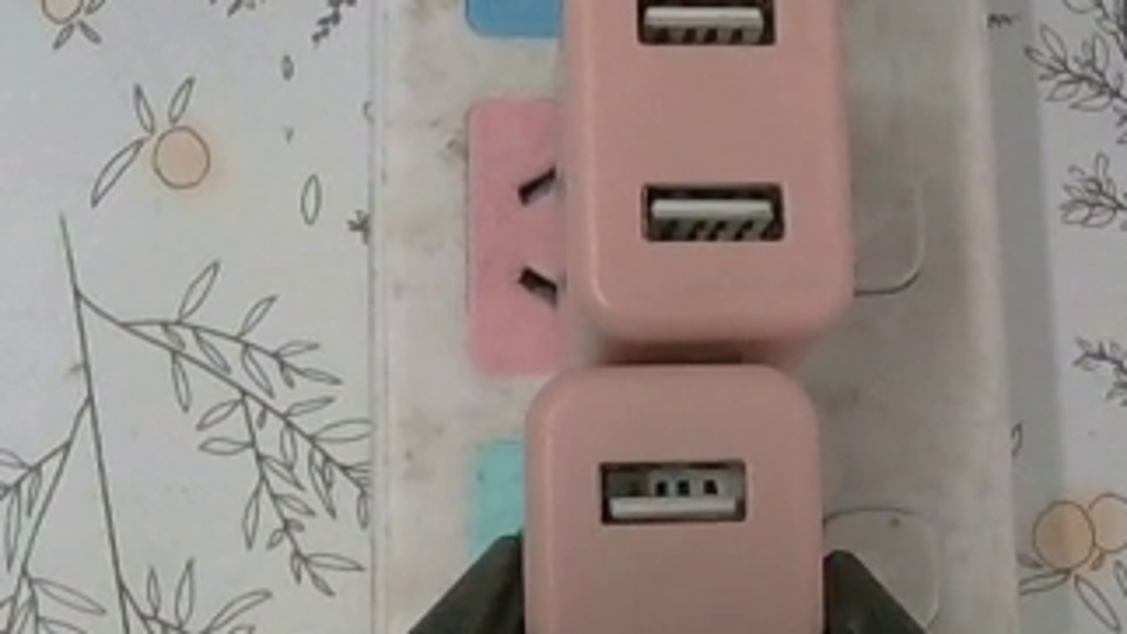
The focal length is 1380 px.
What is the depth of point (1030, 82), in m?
0.21
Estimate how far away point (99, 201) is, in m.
0.20
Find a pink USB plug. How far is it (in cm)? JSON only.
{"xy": [670, 474], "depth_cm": 11.6}
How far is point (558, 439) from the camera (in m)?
0.11
